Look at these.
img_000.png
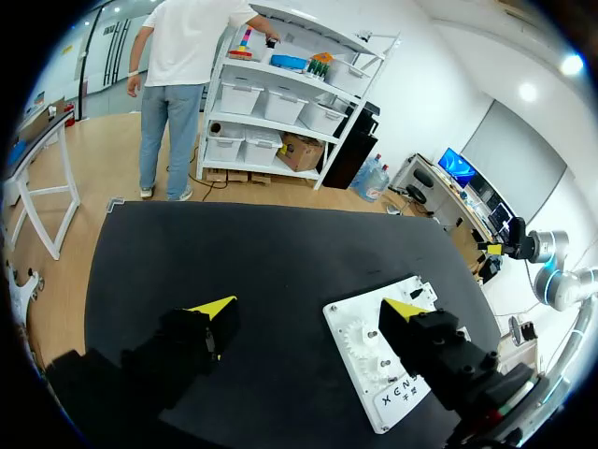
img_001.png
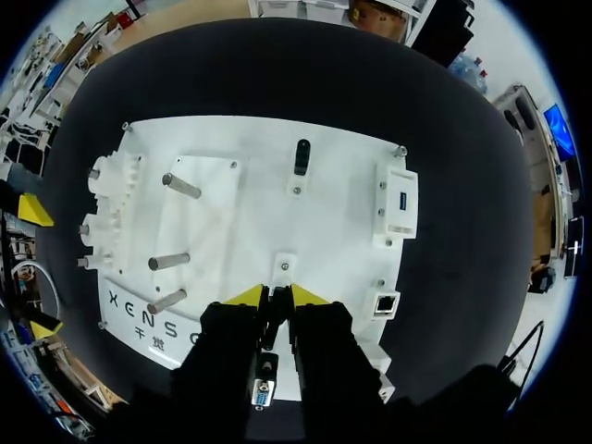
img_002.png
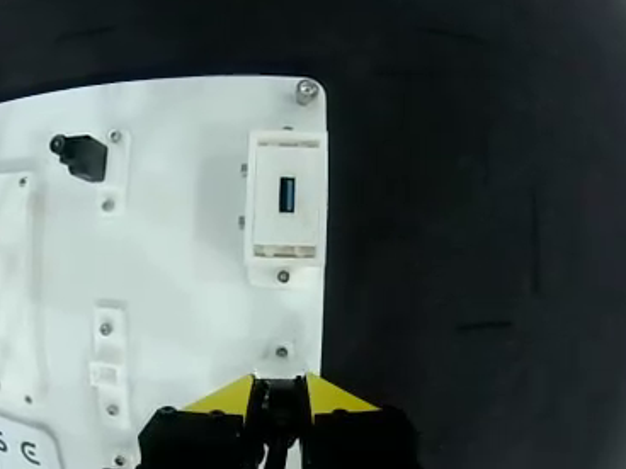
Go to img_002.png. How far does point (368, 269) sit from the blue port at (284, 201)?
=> approximately 0.05 metres
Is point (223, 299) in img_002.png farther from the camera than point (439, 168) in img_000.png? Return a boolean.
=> false
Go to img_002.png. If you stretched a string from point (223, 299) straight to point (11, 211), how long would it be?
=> approximately 0.12 metres
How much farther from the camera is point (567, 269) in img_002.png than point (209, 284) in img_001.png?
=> 0.03 metres
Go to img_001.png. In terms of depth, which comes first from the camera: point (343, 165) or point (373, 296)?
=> point (373, 296)
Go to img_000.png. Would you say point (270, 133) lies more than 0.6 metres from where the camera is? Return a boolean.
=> true
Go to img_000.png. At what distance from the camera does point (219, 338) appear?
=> approximately 0.08 metres
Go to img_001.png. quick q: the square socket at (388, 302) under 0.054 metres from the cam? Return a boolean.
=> false
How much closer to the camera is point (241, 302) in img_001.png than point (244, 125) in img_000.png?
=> 1.27 metres
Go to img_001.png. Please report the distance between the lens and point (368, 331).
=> approximately 0.13 metres
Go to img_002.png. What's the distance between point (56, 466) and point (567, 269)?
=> approximately 0.30 metres
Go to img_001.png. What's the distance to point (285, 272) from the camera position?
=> approximately 0.14 metres
